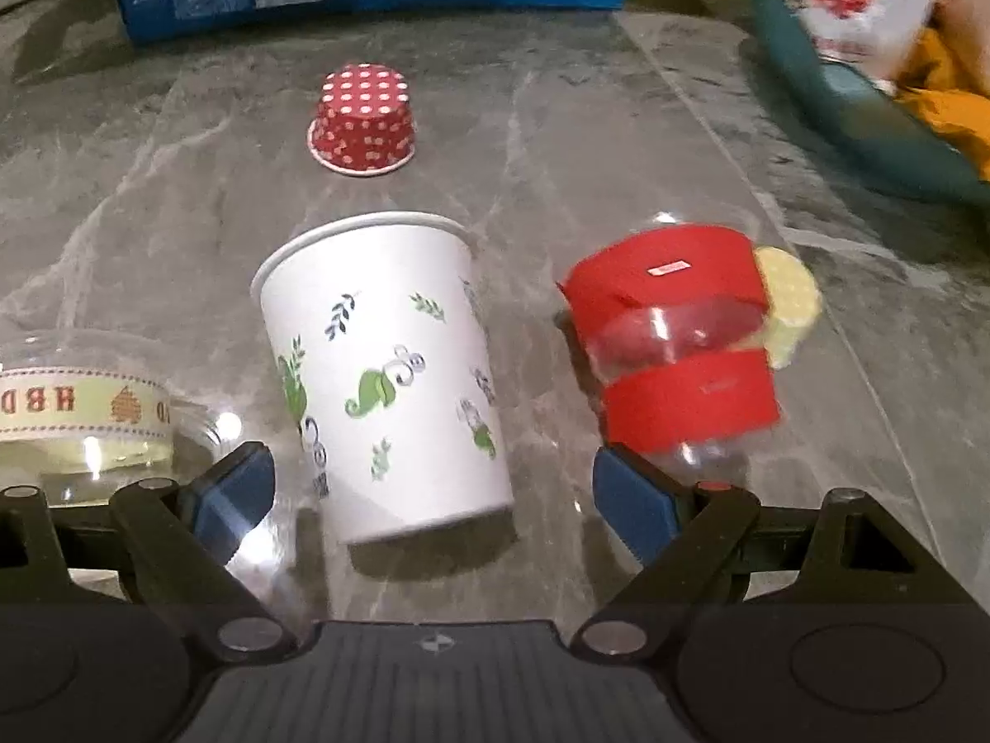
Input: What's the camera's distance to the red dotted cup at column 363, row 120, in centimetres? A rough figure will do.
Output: 24
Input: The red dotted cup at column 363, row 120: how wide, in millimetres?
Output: 43
